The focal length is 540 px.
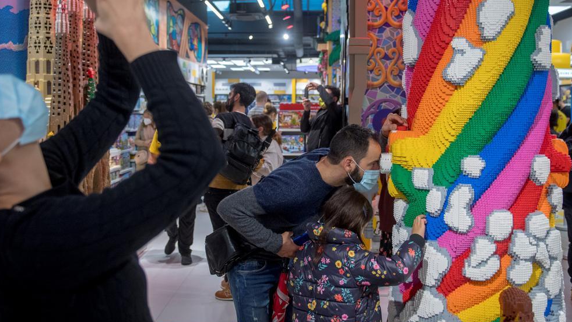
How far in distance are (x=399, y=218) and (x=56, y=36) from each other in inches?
93.3

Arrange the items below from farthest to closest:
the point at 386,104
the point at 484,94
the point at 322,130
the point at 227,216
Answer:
the point at 322,130, the point at 386,104, the point at 227,216, the point at 484,94

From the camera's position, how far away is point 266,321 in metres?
2.42

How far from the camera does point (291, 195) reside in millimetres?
2190

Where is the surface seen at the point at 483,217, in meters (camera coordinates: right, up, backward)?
(0.62, -0.18, -1.71)

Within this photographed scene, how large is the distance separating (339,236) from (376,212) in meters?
2.82

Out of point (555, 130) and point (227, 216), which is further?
point (555, 130)

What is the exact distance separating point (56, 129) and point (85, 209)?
2.49 m

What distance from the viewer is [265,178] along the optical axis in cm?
225

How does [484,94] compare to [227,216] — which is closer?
[484,94]

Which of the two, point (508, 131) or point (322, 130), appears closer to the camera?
point (508, 131)

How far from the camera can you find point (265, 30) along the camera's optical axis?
74.4 feet

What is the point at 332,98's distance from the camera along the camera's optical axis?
5.86m

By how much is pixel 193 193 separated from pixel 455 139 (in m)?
1.12

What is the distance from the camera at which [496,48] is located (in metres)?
1.68

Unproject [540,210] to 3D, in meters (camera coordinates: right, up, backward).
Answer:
(0.84, -0.16, -1.80)

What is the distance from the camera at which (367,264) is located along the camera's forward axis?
6.81 feet

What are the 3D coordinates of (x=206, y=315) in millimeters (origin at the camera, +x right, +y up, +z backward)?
(-616, -1196, -4172)

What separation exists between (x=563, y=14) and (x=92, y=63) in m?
13.4

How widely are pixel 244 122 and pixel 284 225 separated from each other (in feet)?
6.91

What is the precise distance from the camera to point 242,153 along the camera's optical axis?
13.3 ft

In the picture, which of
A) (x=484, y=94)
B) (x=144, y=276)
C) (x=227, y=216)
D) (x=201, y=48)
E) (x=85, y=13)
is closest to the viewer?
(x=144, y=276)

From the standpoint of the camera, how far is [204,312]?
4230mm
